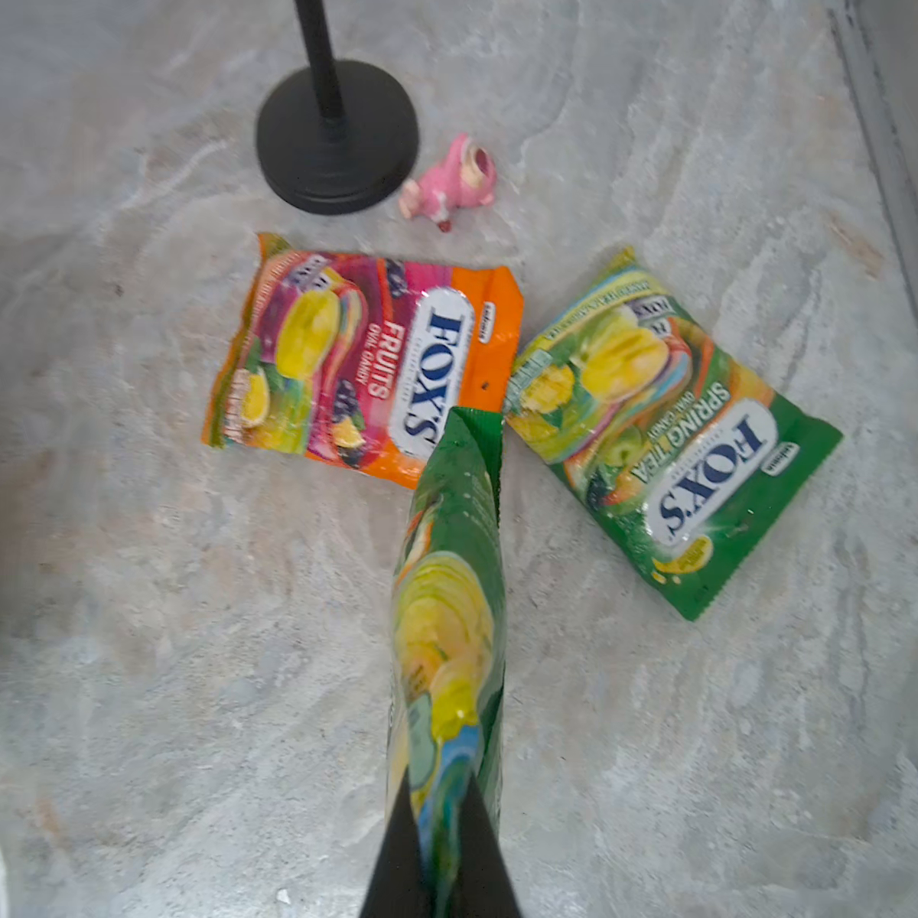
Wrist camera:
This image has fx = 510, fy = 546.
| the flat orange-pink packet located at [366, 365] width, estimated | 158 mm. |
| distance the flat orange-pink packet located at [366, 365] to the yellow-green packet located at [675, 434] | 173 mm. |
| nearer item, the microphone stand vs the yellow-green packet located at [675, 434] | The yellow-green packet. |
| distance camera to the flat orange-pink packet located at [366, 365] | 287 mm. |
